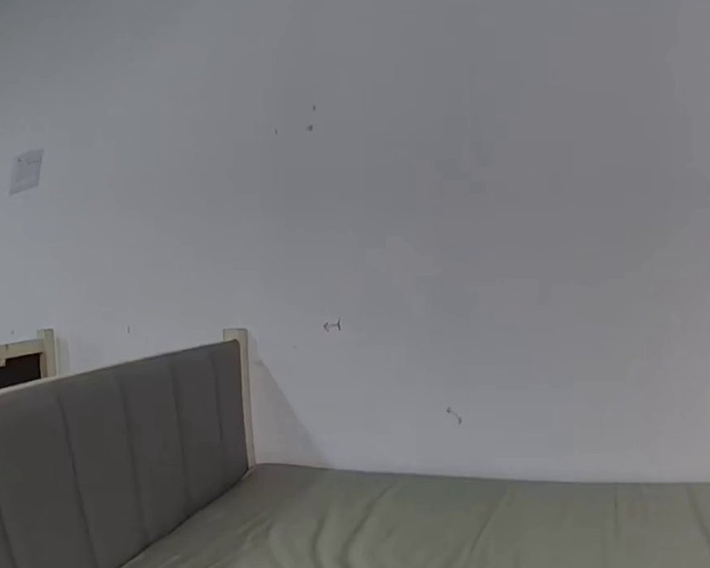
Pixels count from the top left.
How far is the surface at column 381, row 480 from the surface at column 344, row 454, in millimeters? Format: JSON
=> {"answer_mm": 150}
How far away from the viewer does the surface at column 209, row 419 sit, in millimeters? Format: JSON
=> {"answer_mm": 1075}
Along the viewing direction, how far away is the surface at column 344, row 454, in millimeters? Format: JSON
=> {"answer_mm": 1224}
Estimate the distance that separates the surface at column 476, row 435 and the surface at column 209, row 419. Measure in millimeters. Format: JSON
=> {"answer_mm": 677}
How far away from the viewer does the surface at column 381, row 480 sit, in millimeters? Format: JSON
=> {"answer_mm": 1112}
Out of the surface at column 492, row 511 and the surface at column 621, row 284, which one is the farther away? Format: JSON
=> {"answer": "surface at column 621, row 284"}
